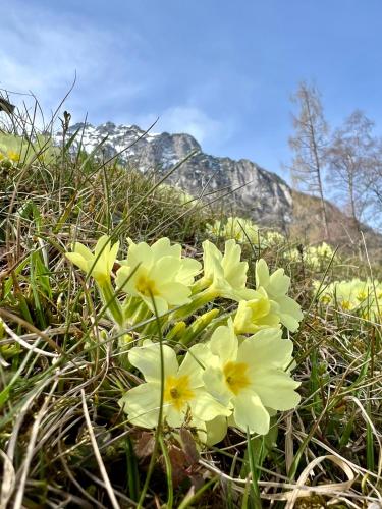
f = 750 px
Report the longest visible dimension of the flower petal seen at (266, 349).
About 0.6 inches, I think.
The yellow primrose flower seen at (251, 376) — depth?
Somewhere near 8.3 inches.
What's the spatial distance between the yellow flower center seen at (236, 376) and the flower petal seen at (266, 349)?
I get 0.4 inches.
Ignore everything else; how wide is the yellow primrose flower seen at (251, 376)?
About 1.3 inches, judging by the image.
